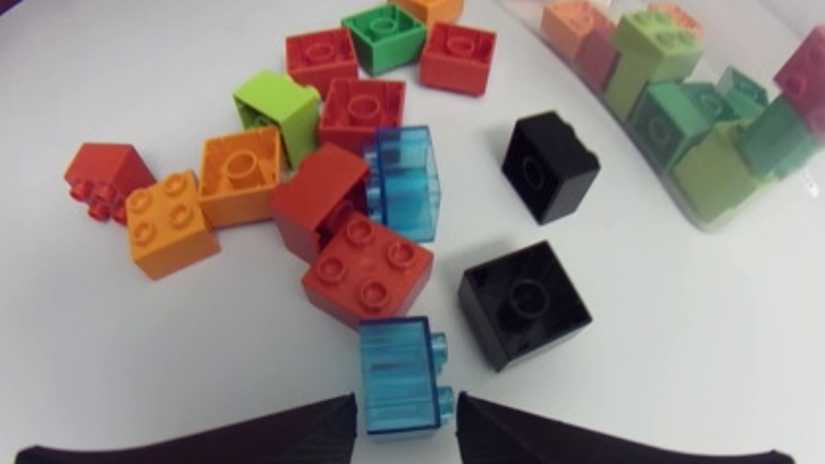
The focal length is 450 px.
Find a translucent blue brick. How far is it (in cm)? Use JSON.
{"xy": [401, 190], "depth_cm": 14.2}
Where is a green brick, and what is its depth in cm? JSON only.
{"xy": [387, 34], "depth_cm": 19.5}
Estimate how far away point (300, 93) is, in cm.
15.9
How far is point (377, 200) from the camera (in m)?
0.145
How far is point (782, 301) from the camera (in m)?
0.165
